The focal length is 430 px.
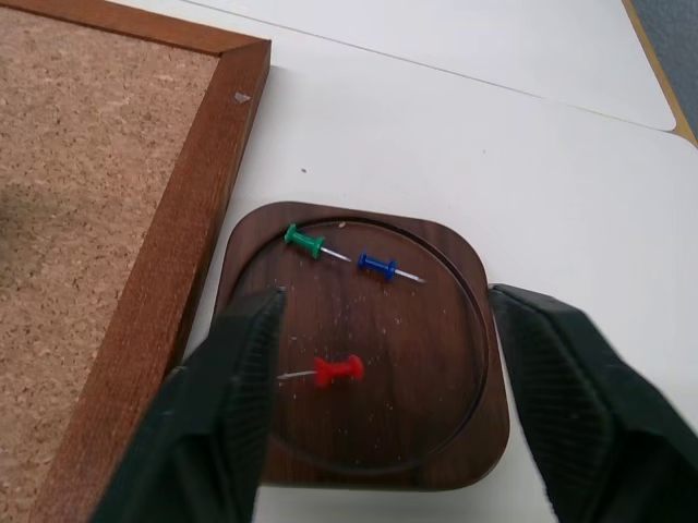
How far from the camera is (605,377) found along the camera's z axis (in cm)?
6.4

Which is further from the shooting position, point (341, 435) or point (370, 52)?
point (370, 52)

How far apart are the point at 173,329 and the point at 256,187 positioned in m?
0.071

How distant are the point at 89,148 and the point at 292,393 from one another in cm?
10.8

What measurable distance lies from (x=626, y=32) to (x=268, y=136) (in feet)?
0.993

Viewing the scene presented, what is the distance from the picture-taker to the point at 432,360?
139mm

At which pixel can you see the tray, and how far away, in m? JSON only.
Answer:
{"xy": [458, 437], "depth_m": 0.125}

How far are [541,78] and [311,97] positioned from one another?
15.1 cm

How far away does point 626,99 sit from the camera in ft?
0.880

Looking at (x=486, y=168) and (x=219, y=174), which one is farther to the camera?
(x=486, y=168)

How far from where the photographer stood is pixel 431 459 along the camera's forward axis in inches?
4.74

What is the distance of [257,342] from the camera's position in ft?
0.256

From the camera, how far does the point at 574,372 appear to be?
0.222 ft

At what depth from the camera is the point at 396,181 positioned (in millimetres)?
189

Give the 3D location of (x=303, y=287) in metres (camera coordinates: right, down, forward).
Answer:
(-0.013, 0.008, 0.142)

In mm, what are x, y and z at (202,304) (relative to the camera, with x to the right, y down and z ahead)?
(-44, 13, 134)

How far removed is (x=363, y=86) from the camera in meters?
0.217

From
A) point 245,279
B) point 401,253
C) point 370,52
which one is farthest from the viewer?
point 370,52
